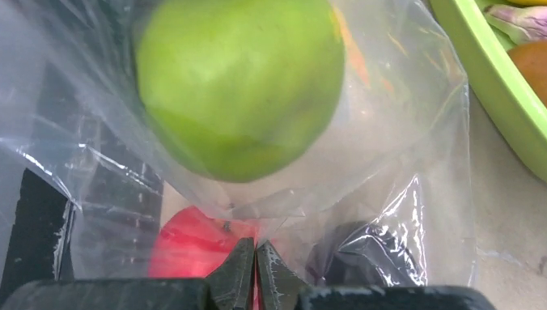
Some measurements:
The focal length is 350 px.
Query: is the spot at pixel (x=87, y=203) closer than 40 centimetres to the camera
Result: yes
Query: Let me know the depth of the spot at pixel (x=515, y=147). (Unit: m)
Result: roughly 0.216 metres
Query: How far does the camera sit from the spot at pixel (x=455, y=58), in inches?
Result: roughly 8.7 inches
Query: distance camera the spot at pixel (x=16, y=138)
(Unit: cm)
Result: roughly 28.2 centimetres
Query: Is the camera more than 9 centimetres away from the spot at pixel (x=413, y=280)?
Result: yes
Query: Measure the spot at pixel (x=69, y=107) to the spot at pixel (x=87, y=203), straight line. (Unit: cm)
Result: roughly 8.0 centimetres
